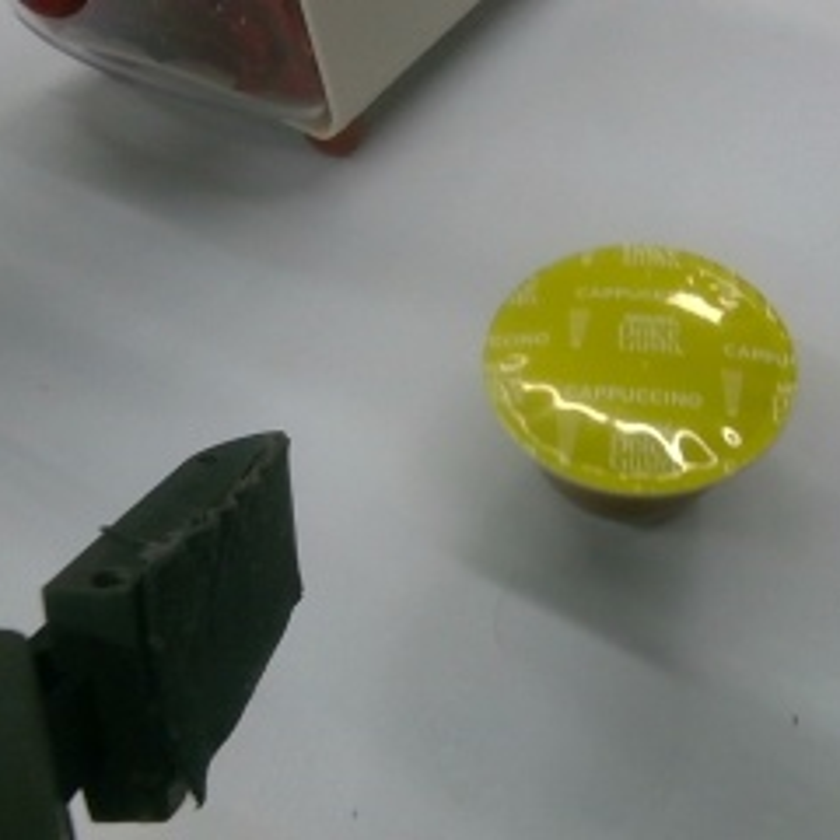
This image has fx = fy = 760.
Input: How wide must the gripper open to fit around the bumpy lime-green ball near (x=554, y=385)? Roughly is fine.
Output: I can't answer that: there isn't a bumpy lime-green ball in the photo.
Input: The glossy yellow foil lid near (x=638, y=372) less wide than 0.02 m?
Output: No
